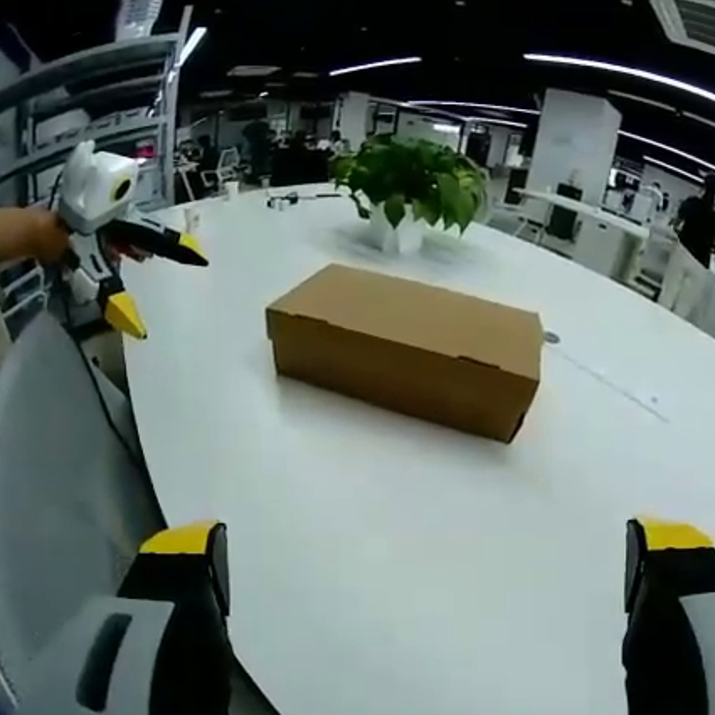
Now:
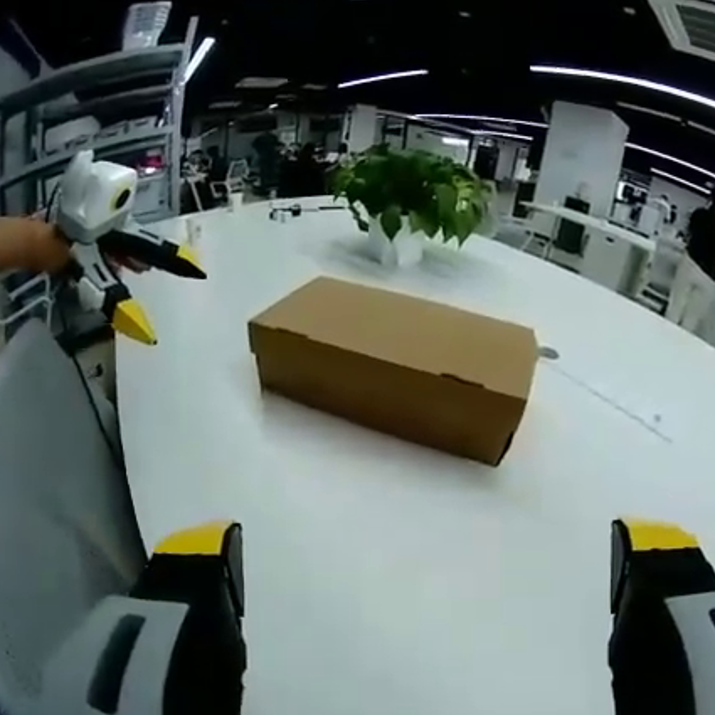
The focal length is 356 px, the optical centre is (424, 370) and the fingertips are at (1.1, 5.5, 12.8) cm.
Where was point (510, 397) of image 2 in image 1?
[525, 378]
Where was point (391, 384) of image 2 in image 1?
[409, 367]
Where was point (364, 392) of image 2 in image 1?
[382, 375]
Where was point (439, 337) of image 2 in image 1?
[452, 322]
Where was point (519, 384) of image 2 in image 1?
[530, 366]
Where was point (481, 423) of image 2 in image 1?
[494, 403]
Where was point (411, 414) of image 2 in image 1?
[427, 395]
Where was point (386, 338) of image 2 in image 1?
[402, 323]
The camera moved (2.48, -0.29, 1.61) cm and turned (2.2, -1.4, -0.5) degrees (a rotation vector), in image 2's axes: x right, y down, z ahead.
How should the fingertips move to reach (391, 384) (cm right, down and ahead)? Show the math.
Same point in image 1: (409, 367)
Lens distortion: small
Corrected for the turn = (409, 367) rotated by (-2.2, 1.4, 0.5) degrees = (418, 381)
Shift in x = 418 - 391 = 27 px
Pixels from centre = 418 - 424 = -6 px
Depth = (focal length · move right - pixels from centre · move ahead) / shift = (356 · 2.48 - (-6) · 1.61) / 27 = (882.88 - (-9.66)) / 27 = 892.54 / 27 = 33.1 cm
Right of the camera = (x - centre x) · depth / focal length = (391 - 424) · 33.1 / 356 = -3.1 cm
Down from the camera = (y - centre y) · depth / focal length = (384 - 370) · 33.1 / 356 = 1.3 cm
From the fingertips = (right, down, depth) - fingertips = (-3.1, 1.3, 33.1) - (1.1, 5.5, 12.8) = (-4.2, -4.2, 20.3) cm
Would the fingertips close on that exact spot? no
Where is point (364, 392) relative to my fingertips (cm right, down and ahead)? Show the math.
Same point in image 1: (382, 375)
Lens distortion: small
Corrected for the turn = (382, 375) rotated by (-2.2, 1.4, 0.5) degrees = (391, 388)
Shift in x = 391 - 364 = 27 px
Pixels from centre = 391 - 424 = -33 px
Depth = (focal length · move right - pixels from centre · move ahead) / shift = (356 · 2.48 - (-33) · 1.61) / 27 = (882.88 - (-53.13)) / 27 = 936.01 / 27 = 34.7 cm
Right of the camera = (x - centre x) · depth / focal length = (364 - 424) · 34.7 / 356 = -5.8 cm
Down from the camera = (y - centre y) · depth / focal length = (392 - 370) · 34.7 / 356 = 2.1 cm
From the fingertips = (right, down, depth) - fingertips = (-5.8, 2.1, 34.7) - (1.1, 5.5, 12.8) = (-6.9, -3.4, 21.9) cm
Would the fingertips close on that exact spot? no
